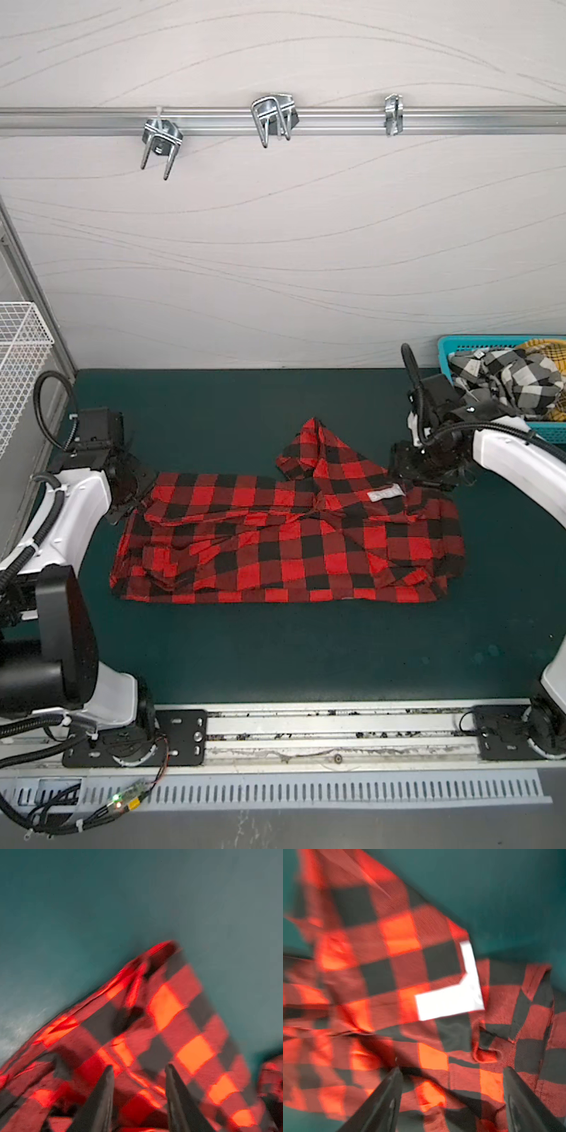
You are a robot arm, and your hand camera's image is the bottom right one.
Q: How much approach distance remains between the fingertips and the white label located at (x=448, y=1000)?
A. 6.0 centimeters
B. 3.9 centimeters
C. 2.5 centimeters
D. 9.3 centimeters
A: D
